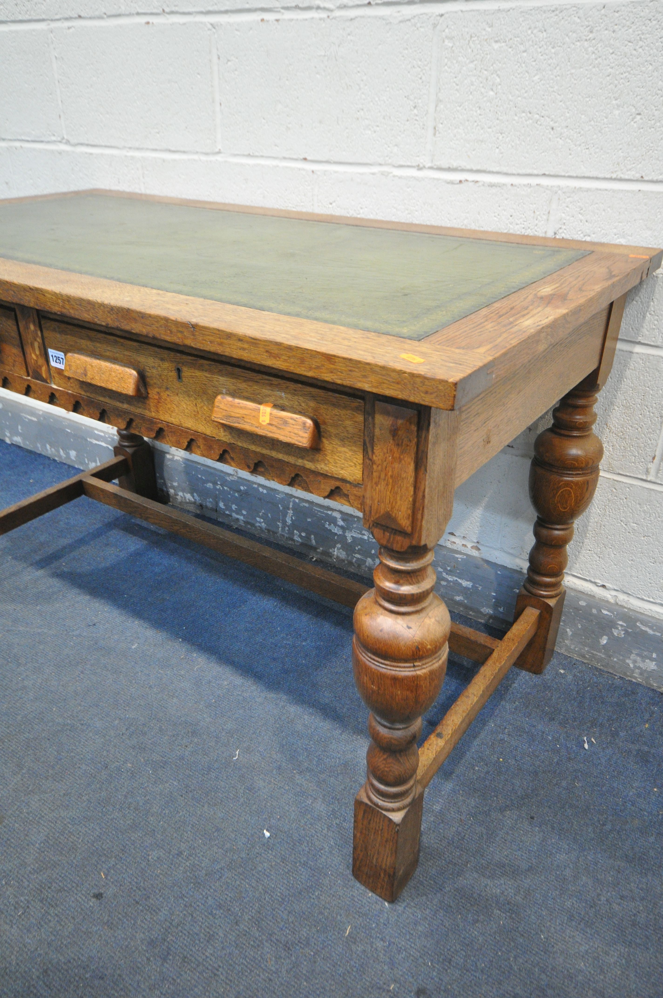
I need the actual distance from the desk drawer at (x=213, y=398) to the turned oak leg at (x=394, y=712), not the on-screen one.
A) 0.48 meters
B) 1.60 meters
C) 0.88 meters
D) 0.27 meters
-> A) 0.48 meters
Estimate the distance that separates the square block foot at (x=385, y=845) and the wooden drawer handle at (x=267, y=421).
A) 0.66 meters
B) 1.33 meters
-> A) 0.66 meters
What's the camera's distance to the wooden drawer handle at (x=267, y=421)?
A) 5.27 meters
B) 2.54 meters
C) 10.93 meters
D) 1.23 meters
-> D) 1.23 meters
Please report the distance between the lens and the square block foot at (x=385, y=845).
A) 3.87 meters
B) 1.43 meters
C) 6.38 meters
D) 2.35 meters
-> B) 1.43 meters
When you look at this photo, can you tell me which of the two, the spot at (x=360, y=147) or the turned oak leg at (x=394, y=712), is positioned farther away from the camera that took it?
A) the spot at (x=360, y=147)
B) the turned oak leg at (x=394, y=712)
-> A) the spot at (x=360, y=147)
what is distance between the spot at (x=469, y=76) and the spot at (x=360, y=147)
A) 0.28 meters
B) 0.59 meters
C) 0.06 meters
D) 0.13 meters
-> A) 0.28 meters
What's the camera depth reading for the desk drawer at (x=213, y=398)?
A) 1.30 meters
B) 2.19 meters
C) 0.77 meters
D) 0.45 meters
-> A) 1.30 meters
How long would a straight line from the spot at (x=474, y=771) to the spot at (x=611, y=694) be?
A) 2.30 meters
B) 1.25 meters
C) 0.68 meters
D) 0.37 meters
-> D) 0.37 meters
